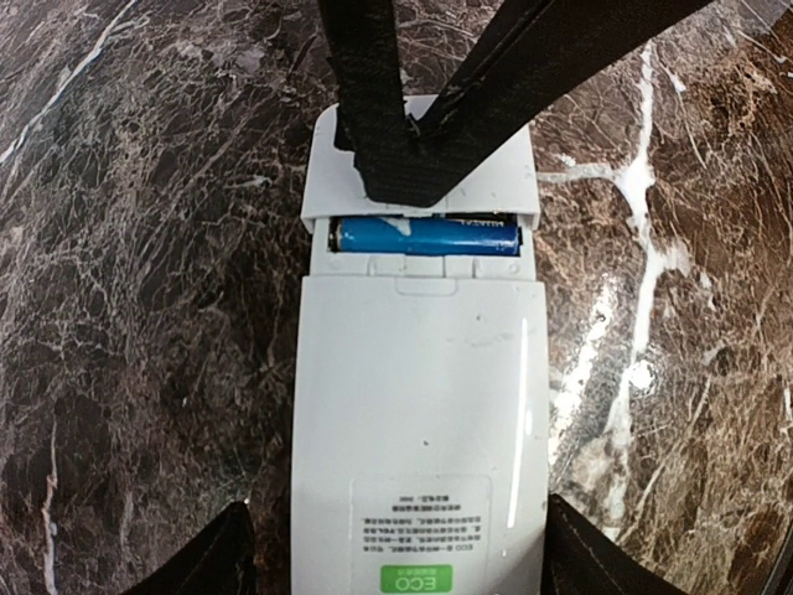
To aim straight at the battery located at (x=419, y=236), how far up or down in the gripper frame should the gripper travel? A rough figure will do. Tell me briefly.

Move 0.06 meters up.

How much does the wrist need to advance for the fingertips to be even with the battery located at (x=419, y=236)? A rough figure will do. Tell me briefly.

About 0.03 meters, forward only.

